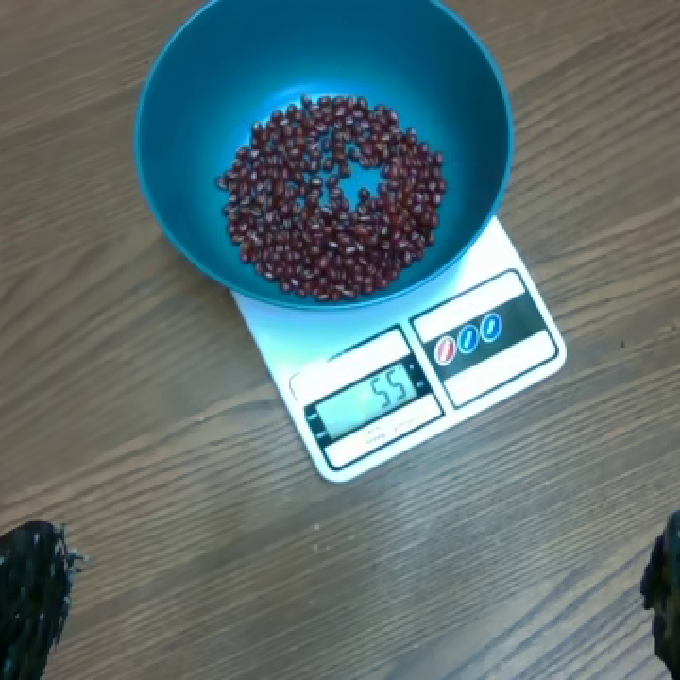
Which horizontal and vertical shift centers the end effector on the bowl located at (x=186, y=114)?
8.9 centimetres to the left, then 4.0 centimetres up

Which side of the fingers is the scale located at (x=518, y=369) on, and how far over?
8.4 centimetres to the right

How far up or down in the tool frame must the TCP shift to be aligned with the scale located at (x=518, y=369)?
9.1 centimetres down

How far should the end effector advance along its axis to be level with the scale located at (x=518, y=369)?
22.7 centimetres

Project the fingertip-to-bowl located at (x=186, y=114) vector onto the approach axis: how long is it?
24.9 centimetres

